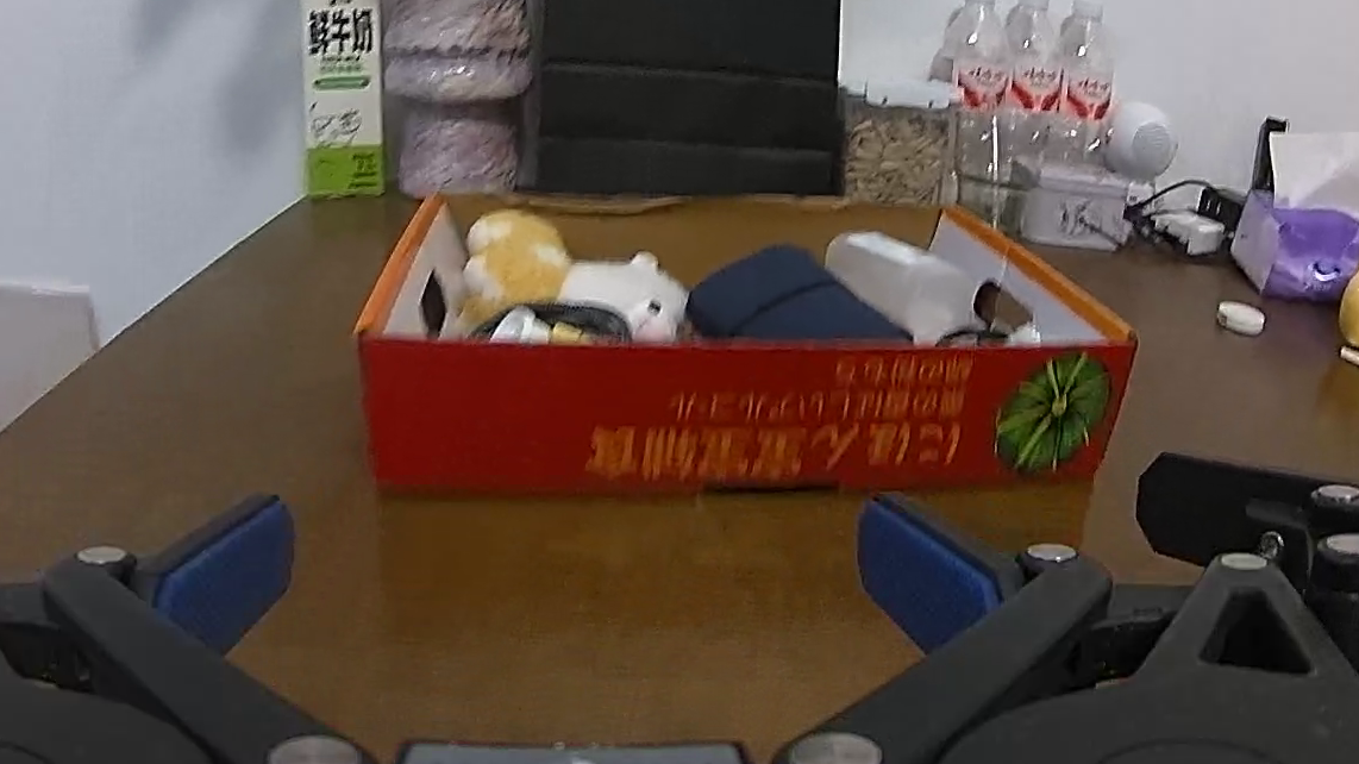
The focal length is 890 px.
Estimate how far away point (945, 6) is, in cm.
80.6
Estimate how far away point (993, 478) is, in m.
0.354
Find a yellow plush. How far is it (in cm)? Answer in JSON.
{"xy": [514, 246], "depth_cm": 47.1}
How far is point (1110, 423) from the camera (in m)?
0.347
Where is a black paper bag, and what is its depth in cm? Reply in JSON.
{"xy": [693, 20], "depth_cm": 73.2}
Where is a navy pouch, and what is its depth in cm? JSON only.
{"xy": [782, 294], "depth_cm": 41.7}
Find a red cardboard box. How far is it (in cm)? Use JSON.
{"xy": [740, 420], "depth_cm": 33.9}
